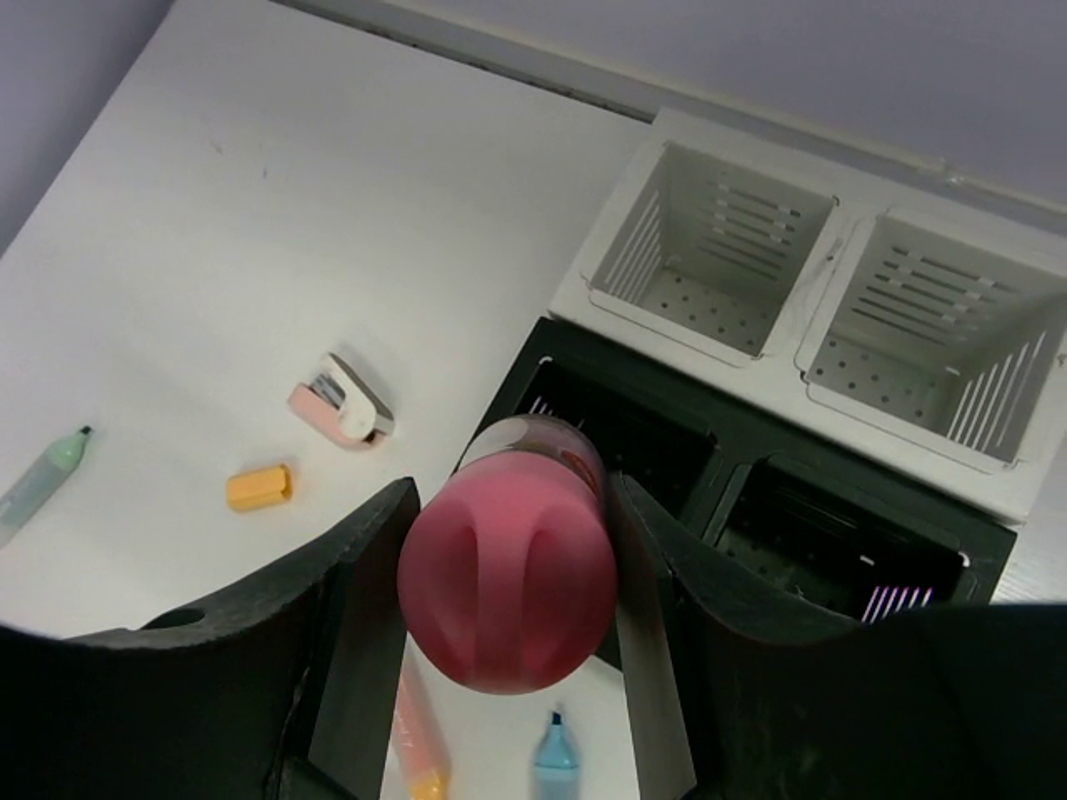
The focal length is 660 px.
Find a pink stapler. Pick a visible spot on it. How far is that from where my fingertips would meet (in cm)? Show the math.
Where the fingertips would meet: pixel (513, 490), depth ≈ 14.9 cm
Pink stapler: pixel (335, 404), depth ≈ 40.5 cm
Ahead = object depth − fingertip depth = 40.5 − 14.9 = 25.6 cm
Right of the fingertips ≈ -11.8 cm
Down from the fingertips ≈ -2.0 cm
Distance = √(ahead² + right² + down²) = √(25.6² + (-11.8)² + (-2.0)²) = 28.3 cm
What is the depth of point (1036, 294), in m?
0.249
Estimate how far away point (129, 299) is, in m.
0.486
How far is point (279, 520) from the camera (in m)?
0.415
